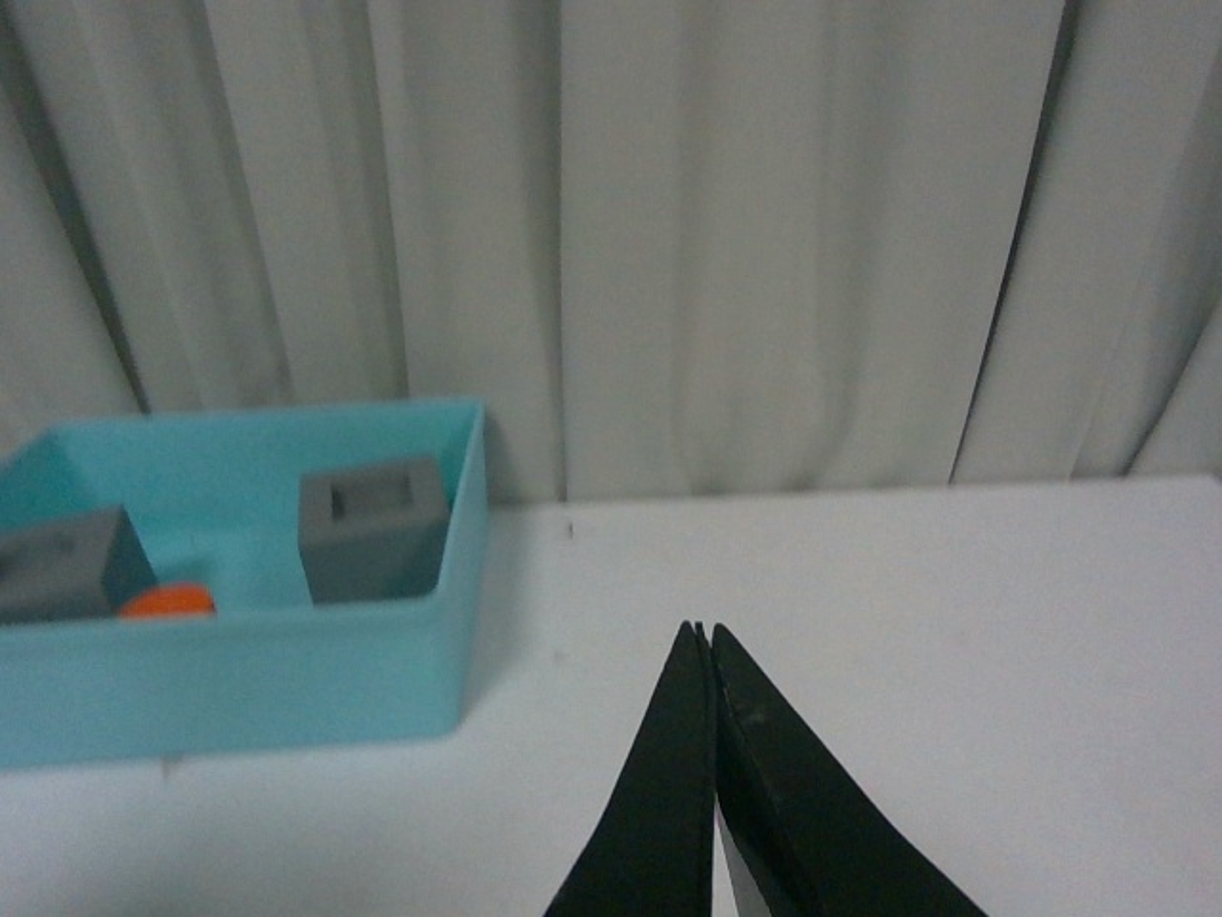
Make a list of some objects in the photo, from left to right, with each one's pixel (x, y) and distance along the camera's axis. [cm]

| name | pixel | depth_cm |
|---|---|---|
| gray block | [83, 566] | 42.2 |
| orange round object | [176, 598] | 40.2 |
| gray block | [373, 532] | 44.6 |
| gray curtain | [669, 247] | 50.0 |

